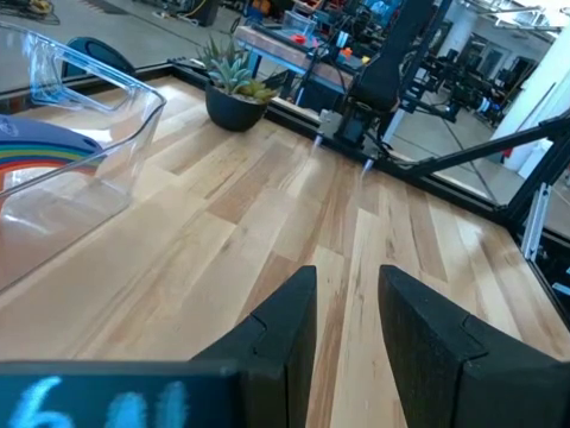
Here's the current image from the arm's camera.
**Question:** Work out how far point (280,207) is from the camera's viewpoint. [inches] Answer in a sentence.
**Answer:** The distance between the lens and point (280,207) is 19.2 in.

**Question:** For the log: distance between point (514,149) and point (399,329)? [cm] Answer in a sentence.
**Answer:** In the real scene, point (514,149) and point (399,329) are separated by 83.9 cm, point to point.

